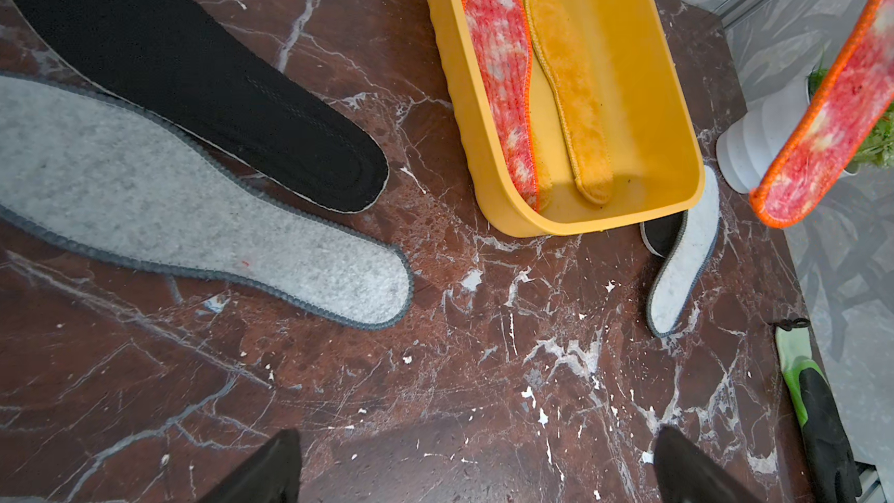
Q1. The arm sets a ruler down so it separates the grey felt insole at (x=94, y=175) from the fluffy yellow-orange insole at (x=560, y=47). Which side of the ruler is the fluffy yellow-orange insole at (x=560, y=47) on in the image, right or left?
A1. Right

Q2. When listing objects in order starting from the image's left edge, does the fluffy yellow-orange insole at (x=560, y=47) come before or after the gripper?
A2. After

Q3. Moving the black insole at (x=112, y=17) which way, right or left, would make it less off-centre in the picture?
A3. Right

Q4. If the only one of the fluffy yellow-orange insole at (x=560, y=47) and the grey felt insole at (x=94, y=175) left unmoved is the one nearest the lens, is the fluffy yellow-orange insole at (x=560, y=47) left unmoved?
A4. No

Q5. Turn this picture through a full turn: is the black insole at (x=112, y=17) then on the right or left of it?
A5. Left

